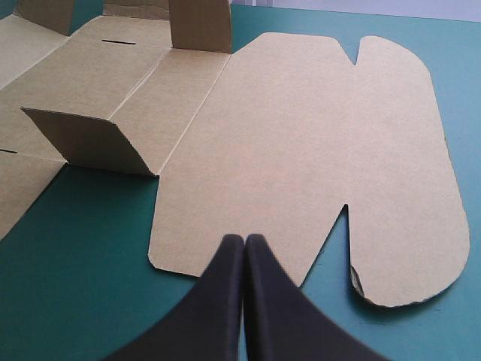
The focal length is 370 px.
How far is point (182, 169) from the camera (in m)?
0.37
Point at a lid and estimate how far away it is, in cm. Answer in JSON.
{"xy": [301, 143], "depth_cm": 40.8}
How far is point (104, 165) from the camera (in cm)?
36.6
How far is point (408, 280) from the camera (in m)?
0.28
